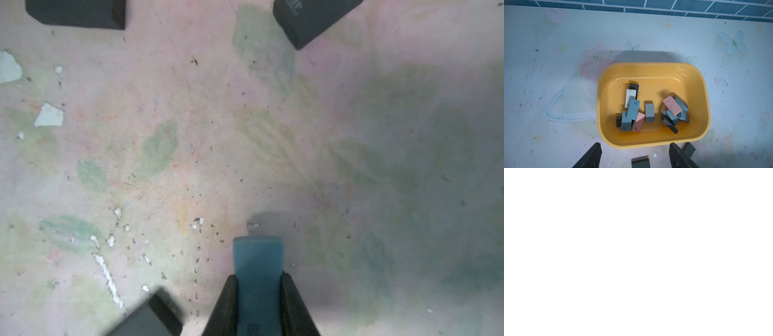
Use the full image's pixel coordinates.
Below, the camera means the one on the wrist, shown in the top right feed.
- How far apart are the jaw tips and the pink eraser at (672, 107), in millimetres?
- About 159 millimeters
- From the tips of the fingers, how far forward along the approach axis is the storage box at (705, 101), in millimetres?
- About 116 millimeters
- What is the forward (approach-axis) distance from the jaw tips to the grey eraser at (649, 113), in millimetres?
- About 129 millimeters
- How far forward, along the gripper's axis, is the white eraser at (630, 97) from the tips of the jaws, in millimetres?
- About 134 millimeters
- What's the horizontal offset of the white eraser at (630, 97) from the tool tip in this view, in millimetres?
- 14 millimeters to the left
